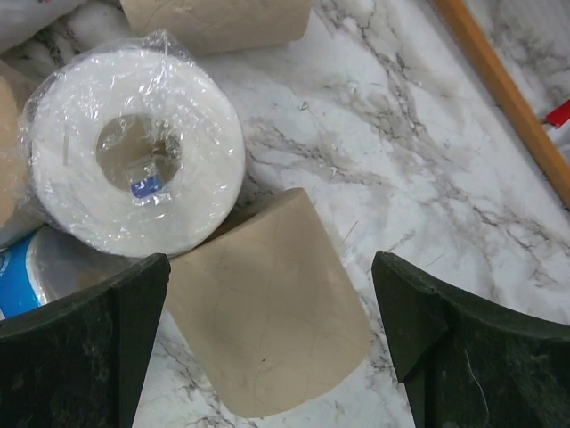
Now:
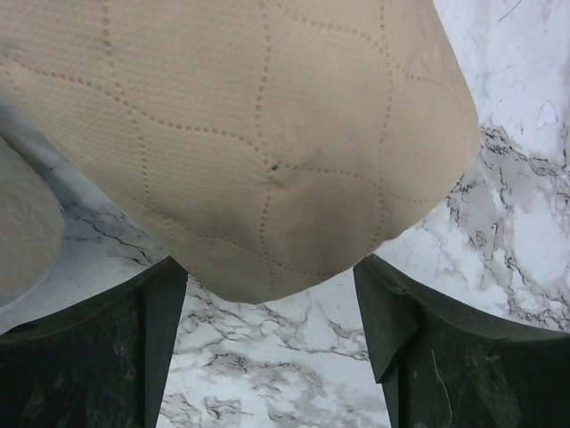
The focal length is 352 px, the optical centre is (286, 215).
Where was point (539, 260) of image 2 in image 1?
out of view
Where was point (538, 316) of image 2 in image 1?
out of view
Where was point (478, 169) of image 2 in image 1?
hidden
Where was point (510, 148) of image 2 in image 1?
hidden
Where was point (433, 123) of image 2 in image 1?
[333, 351]
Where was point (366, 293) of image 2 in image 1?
on the gripper
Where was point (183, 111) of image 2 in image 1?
[233, 334]
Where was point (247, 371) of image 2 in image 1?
out of view
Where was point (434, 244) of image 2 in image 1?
[379, 402]
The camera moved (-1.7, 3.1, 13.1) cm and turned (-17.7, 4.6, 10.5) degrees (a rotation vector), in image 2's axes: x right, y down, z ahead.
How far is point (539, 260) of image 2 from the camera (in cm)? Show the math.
Match in image 1: out of view, so can't triangulate
Depth ≈ 25.2 cm
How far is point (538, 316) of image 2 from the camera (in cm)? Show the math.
Match in image 1: out of view, so can't triangulate
Depth ≈ 27.2 cm
